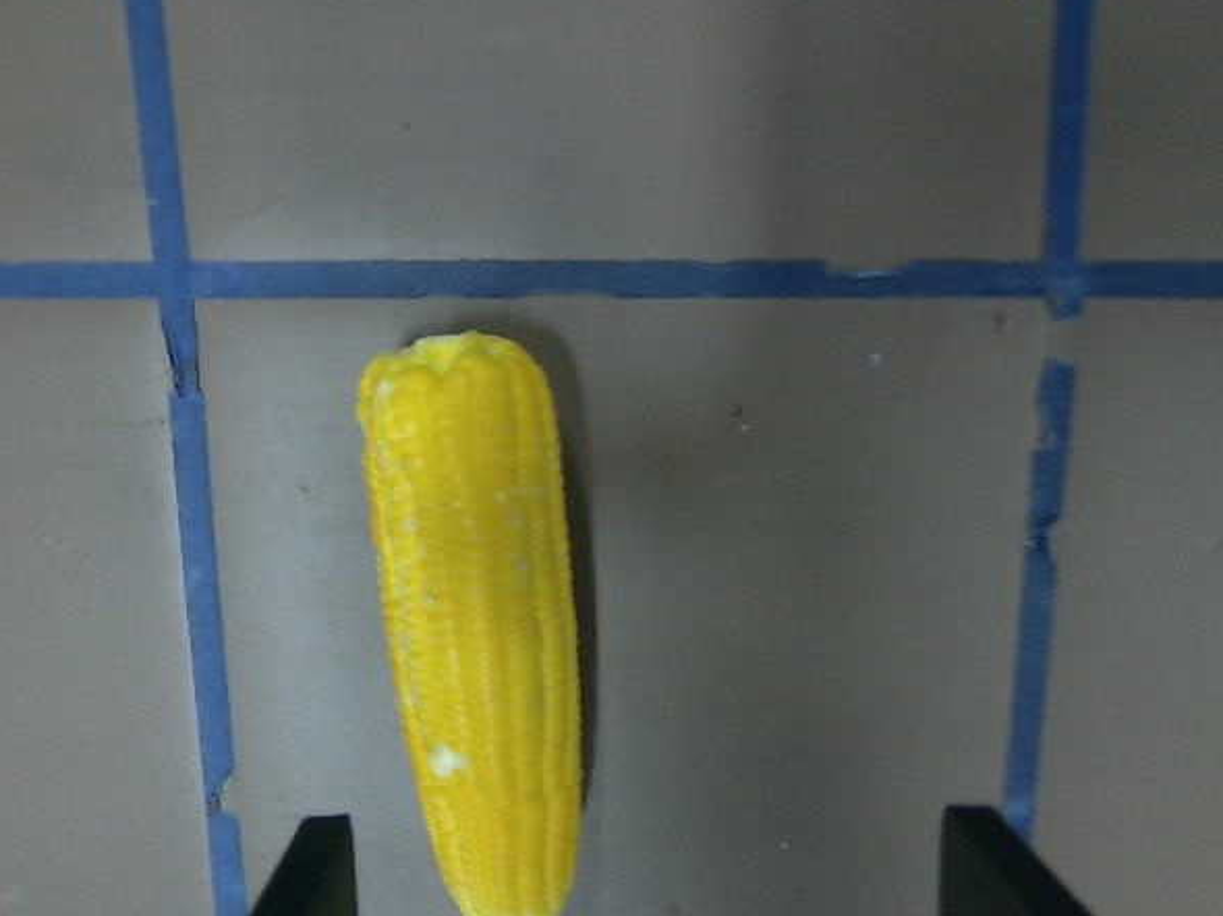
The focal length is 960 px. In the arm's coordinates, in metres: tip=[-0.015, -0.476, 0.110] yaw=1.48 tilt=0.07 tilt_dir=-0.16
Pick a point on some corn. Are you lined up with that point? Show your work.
Corn: pixel (465, 481)
Spot straight below the gripper: (612, 612)
Offset right in the image ≈ -0.036 m
Offset up in the image ≈ 0.048 m
Image right, in the arm's axes = (cos(yaw), sin(yaw)) = (cos(1.48), sin(1.48)) = (0.091, 0.996)
Image up, in the arm's axes = (-sin(yaw), cos(yaw)) = (-0.996, 0.091)
Move = offset right · image right + offset up · image up = -0.036 · (0.091, 0.996) + 0.048 · (-0.996, 0.091) = (-0.051, -0.031) m
Goal = tip + move = (-0.015, -0.476) + (-0.051, -0.031) = (-0.066, -0.507) m
Length of the move = √((-0.051)² + (-0.031)²) = 0.060 m
Lined up (within 0.02 m)? 0.060 ≥ 0.02, so no
